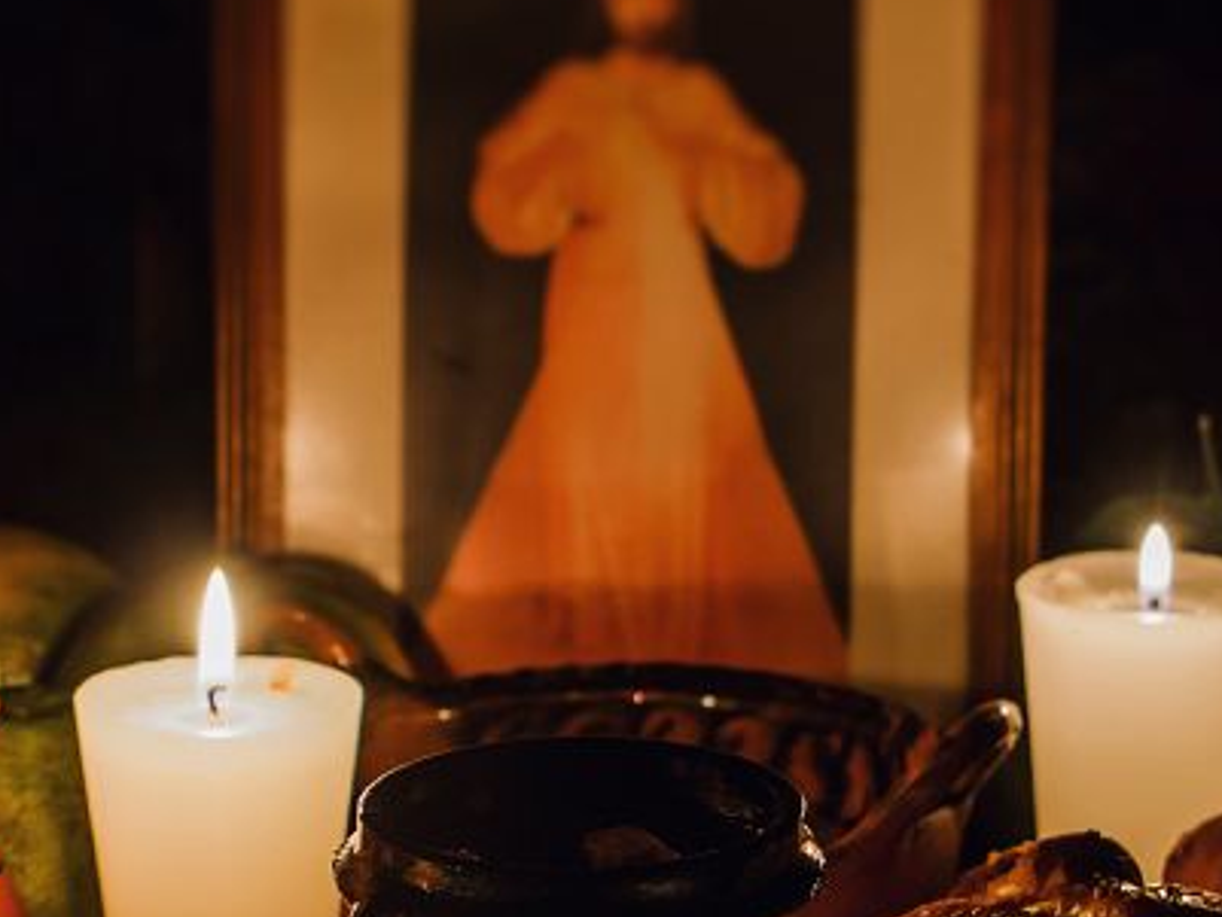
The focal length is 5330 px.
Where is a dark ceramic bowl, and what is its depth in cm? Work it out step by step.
Location: (735, 711)
Opposite edges: (364, 784), (979, 790)
Apparent size = sqrt((979 - 364)**2 + (790 - 784)**2) = 615 px
True size ~ 17.5 cm
Depth = focal length * true size / apparent size = 5330 * 17.5 / 615 = 151.7 cm
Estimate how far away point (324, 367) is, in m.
1.62
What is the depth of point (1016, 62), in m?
1.61
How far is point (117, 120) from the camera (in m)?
1.67
